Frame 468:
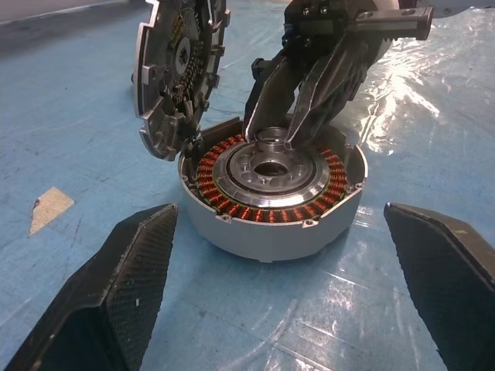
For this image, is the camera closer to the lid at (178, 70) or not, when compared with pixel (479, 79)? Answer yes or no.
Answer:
yes
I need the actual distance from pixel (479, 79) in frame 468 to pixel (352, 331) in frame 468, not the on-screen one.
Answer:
33.3 centimeters
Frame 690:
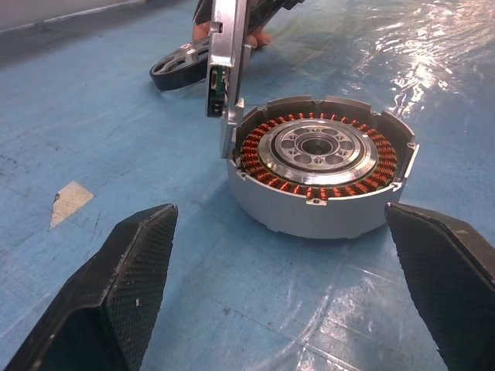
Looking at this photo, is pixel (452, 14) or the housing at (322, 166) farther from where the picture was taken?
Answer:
pixel (452, 14)
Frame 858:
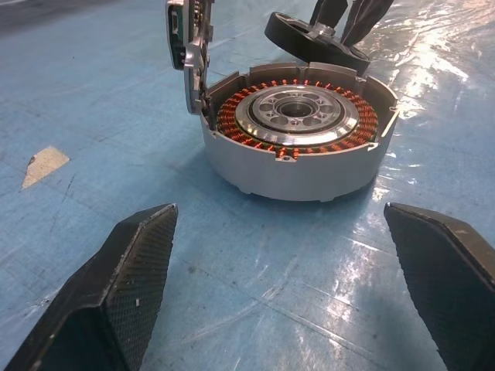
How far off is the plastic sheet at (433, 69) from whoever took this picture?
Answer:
25.2 centimeters
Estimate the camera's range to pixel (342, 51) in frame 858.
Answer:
21.4 centimeters
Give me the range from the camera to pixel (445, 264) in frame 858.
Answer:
7.1 centimeters
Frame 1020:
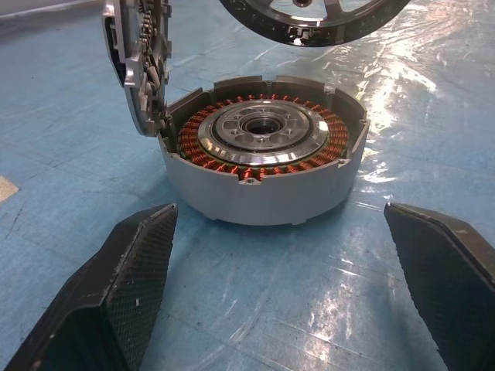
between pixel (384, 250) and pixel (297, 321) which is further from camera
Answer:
pixel (384, 250)
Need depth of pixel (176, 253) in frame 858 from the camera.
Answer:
12.7 centimeters
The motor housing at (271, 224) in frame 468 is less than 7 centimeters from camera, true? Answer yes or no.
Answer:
no
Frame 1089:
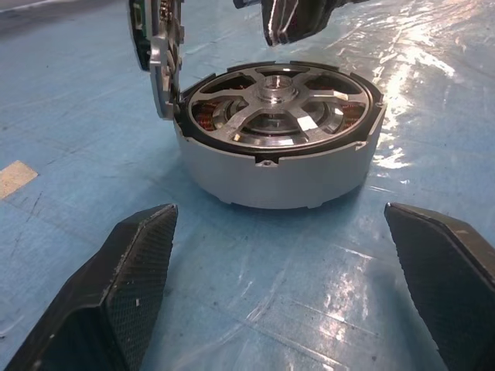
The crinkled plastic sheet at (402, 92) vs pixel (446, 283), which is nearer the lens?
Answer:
pixel (446, 283)
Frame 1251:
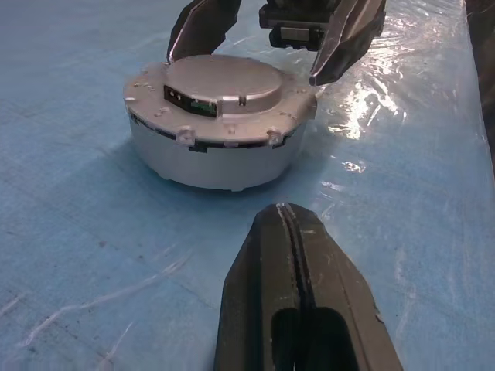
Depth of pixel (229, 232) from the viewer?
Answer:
14.1 centimeters
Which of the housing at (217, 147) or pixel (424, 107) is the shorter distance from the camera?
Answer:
the housing at (217, 147)
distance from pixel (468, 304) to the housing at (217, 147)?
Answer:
12.7 centimeters
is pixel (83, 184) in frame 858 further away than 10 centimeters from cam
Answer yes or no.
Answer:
yes
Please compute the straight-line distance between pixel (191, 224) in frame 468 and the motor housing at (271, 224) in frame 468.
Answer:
6.4 centimeters
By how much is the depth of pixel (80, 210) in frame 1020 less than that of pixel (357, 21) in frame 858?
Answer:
7.5 centimeters
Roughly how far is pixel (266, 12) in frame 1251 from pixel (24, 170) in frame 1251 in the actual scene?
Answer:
16.2 centimeters
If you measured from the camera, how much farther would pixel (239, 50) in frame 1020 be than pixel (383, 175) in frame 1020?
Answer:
16.1 centimeters
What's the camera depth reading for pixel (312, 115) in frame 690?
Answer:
18.3 centimeters
